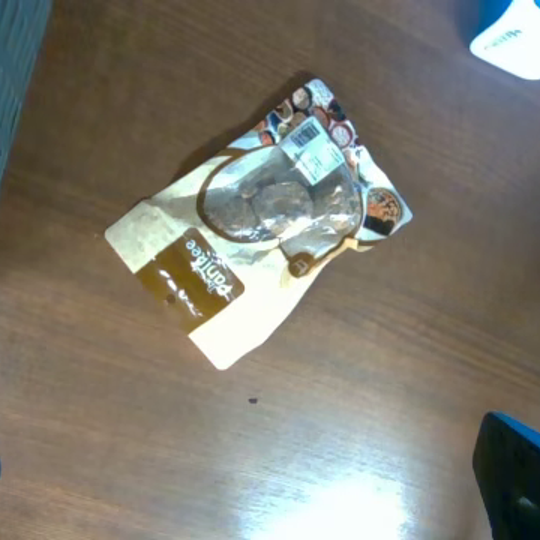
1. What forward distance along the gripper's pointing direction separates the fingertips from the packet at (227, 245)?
305 millimeters
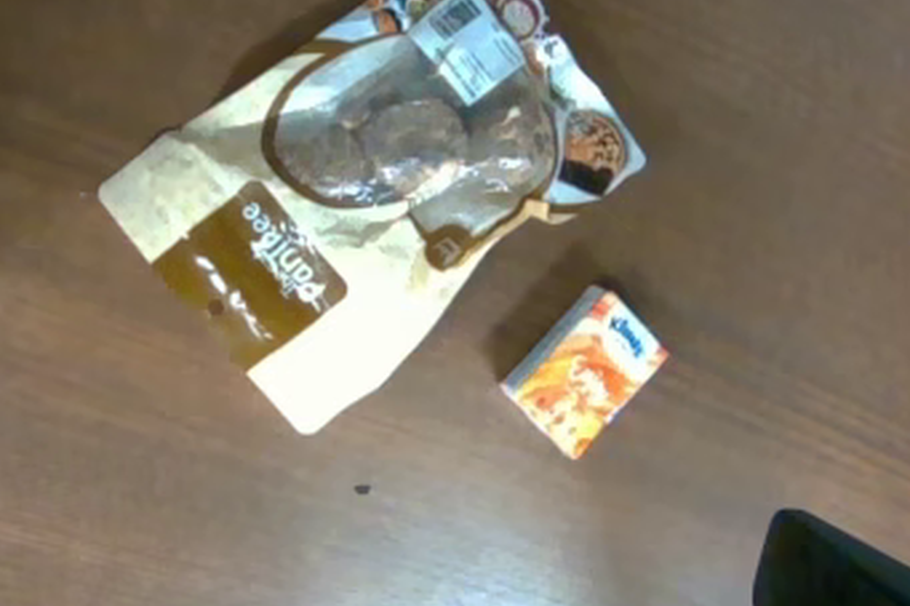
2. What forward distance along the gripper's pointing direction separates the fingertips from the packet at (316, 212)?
305 millimeters
